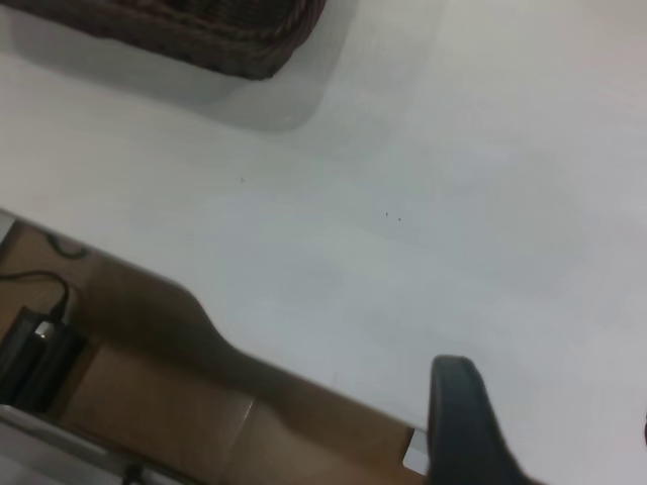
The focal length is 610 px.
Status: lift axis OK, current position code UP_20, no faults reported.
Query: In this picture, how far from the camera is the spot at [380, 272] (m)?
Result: ~0.424 meters
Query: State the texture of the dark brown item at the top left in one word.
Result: woven
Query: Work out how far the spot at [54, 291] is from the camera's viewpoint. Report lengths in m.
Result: ~1.377 meters
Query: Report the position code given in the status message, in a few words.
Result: UP_20
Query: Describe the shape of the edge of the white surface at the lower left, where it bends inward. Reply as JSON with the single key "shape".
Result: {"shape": "curved"}
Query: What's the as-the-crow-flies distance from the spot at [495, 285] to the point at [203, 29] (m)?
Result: ~0.251 meters
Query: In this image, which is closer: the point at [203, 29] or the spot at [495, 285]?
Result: the point at [203, 29]
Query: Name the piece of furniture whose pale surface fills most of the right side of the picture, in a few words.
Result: a white table
